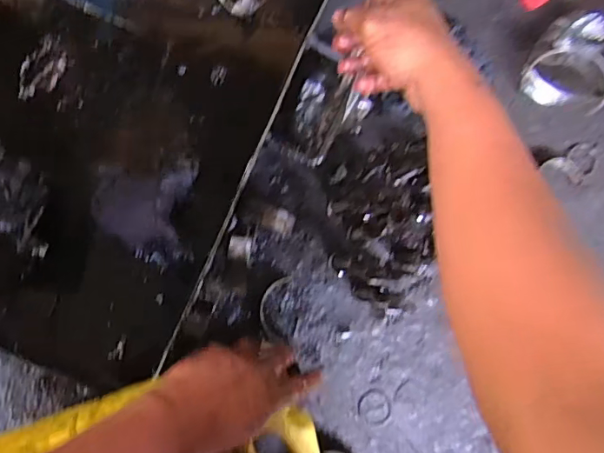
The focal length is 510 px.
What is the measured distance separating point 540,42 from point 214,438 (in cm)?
59.9

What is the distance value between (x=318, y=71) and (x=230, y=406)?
1.220 feet

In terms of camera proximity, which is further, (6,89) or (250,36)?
(250,36)

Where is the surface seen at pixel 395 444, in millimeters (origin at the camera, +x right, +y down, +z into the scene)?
(106, 252, 599)

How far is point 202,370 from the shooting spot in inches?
15.23

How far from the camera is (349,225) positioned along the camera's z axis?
608 mm

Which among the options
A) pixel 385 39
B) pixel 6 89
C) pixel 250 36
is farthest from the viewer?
pixel 250 36

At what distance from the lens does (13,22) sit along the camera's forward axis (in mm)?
529

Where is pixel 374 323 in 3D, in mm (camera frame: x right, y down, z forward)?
(82, 113, 605)

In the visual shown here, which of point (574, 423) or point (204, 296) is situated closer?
point (574, 423)

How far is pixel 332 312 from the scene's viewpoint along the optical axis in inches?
23.45

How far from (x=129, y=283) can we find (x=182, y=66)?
0.246m

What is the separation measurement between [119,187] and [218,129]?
12.8cm

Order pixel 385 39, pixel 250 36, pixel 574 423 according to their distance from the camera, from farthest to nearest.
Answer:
pixel 250 36, pixel 385 39, pixel 574 423

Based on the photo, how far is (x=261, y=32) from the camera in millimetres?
585

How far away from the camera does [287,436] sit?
0.474 metres

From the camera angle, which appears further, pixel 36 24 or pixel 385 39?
pixel 36 24

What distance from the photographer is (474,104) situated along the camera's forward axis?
12.92 inches

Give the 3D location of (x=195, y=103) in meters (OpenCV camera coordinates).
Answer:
(-0.120, -0.137, 0.564)

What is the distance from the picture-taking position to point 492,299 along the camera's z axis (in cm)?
29.1

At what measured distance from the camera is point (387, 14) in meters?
0.382

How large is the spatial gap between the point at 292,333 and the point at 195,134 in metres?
0.248

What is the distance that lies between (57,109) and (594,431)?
533 millimetres
